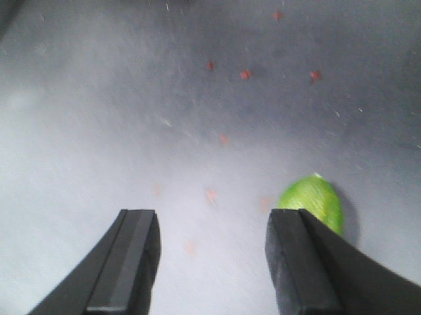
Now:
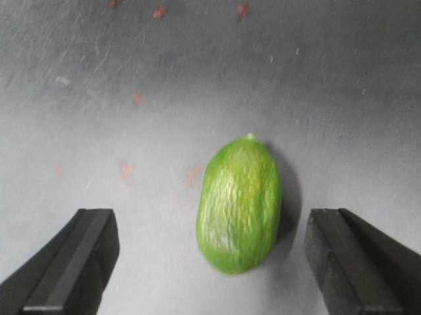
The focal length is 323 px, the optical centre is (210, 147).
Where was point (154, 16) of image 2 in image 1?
[241, 77]
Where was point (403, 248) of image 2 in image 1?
on the gripper
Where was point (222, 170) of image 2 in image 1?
[293, 200]
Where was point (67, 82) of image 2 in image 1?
[169, 124]
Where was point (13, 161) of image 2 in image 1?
[122, 181]
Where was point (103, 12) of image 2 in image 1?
[201, 73]
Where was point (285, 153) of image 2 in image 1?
[347, 193]
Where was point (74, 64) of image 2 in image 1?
[176, 111]
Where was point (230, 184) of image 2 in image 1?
hidden
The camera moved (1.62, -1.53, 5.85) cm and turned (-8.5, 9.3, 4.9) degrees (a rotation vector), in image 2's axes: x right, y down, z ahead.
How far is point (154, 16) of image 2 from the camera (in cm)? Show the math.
Same point in image 1: (241, 77)
Lens distortion: small
With the camera's turn undone = (241, 77) rotated by (8.5, -9.3, -4.9) degrees = (180, 25)
Shift in x = 180 - 154 = 26 px
Pixels from centre = 180 - 210 = -30 px
Depth = (focal length * move right - pixels from centre * move ahead) / shift = (323 * 1.62 - (-30) * 5.85) / 26 = (523.26 - (-175.5)) / 26 = 698.76 / 26 = 26.9 cm
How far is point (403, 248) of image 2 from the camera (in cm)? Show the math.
Same point in image 1: it moves with the camera, so can't triangulate
Depth ~ 8.7 cm
